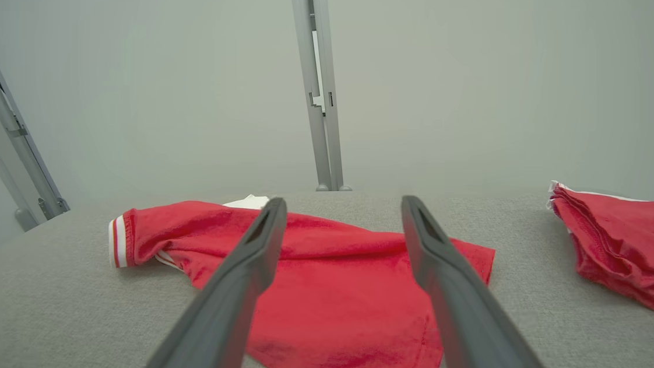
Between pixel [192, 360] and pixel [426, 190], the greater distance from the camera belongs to pixel [426, 190].
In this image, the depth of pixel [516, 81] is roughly sixty-four centimetres.
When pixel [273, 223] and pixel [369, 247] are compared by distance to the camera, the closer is pixel [273, 223].
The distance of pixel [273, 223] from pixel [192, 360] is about five centimetres.
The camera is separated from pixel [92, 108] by eighty-eight centimetres.
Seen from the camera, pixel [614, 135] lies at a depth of sixty-six centimetres.
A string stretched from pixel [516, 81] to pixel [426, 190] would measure thirty-four centimetres.
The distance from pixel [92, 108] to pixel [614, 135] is one hundred forty-four centimetres.
